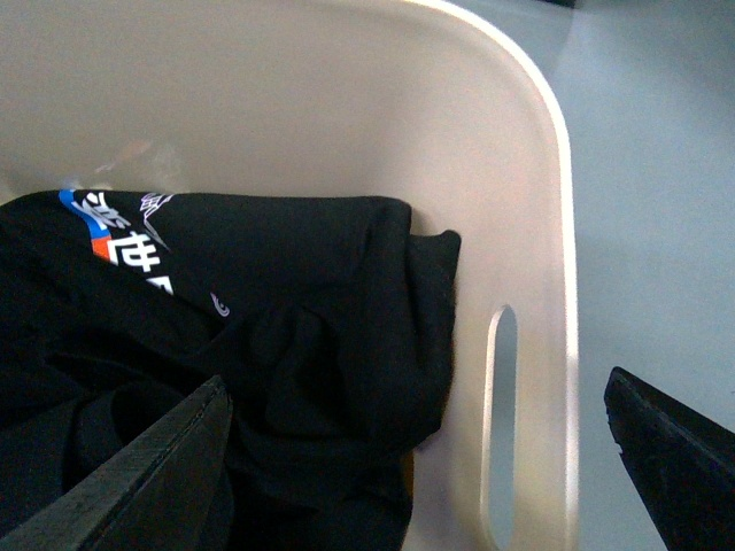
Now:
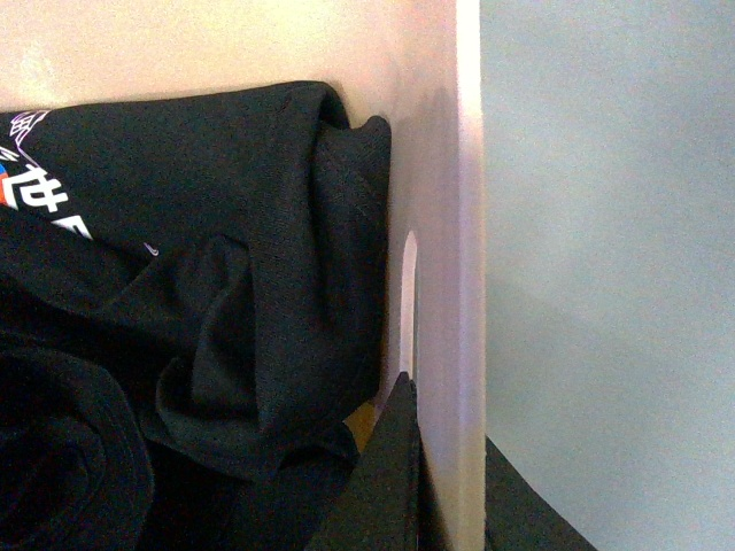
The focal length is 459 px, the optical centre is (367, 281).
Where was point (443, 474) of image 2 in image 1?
on the gripper
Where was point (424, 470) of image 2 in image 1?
on the gripper
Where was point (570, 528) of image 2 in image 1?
on the gripper
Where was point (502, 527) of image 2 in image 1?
on the gripper
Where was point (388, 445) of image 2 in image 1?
on the gripper
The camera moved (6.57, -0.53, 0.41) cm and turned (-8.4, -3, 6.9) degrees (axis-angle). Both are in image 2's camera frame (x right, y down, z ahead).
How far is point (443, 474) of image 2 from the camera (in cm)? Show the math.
Match in image 1: it moves with the camera, so can't triangulate
Depth by eye ≈ 7.2 cm
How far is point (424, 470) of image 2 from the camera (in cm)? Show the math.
Match in image 1: it moves with the camera, so can't triangulate
Depth by eye ≈ 8.5 cm
